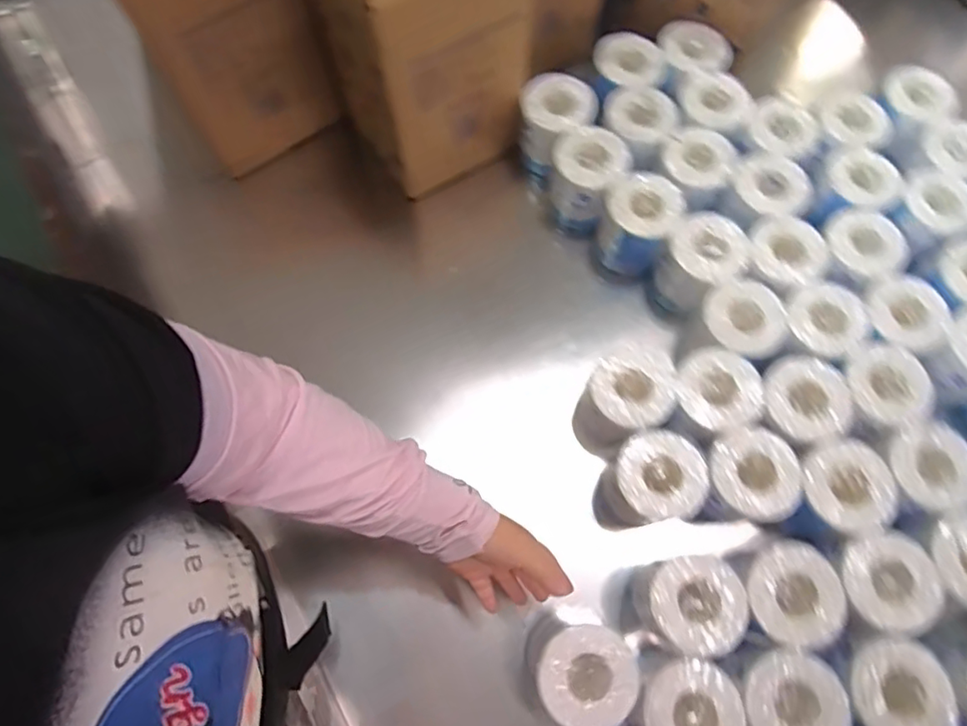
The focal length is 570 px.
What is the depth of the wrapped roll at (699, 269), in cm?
79.3
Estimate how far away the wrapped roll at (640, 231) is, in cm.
80.8
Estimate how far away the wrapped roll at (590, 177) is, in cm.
84.1
